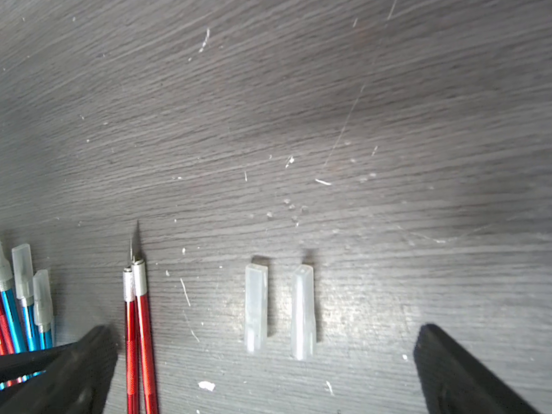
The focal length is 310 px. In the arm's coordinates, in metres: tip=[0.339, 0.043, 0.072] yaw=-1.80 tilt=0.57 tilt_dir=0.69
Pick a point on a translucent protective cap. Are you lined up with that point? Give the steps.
Translucent protective cap: at (21, 253)
Spot straight below the gripper: (331, 260)
Offset right in the image ≈ -0.265 m
Offset up in the image ≈ -0.047 m (measured parallel to the ground, though from here the point appears above the landing spot)
Image right, in the arm's axes = (cos(yaw), sin(yaw)) = (cos(-1.80), sin(-1.80)) = (-0.227, -0.974)
Image up, in the arm's axes = (-sin(yaw), cos(yaw)) = (0.974, -0.227)
Move = offset right × image right + offset up × image up = -0.265 × (-0.227, -0.974) + (-0.047) × (0.974, -0.227) = (0.014, 0.269) m
Target = tip + move = (0.339, 0.043) + (0.014, 0.269) = (0.353, 0.312) m
Length of the move = √(0.014² + 0.269²) = 0.269 m
Lined up (within 0.02 m)? 0.269 ≥ 0.02, so no
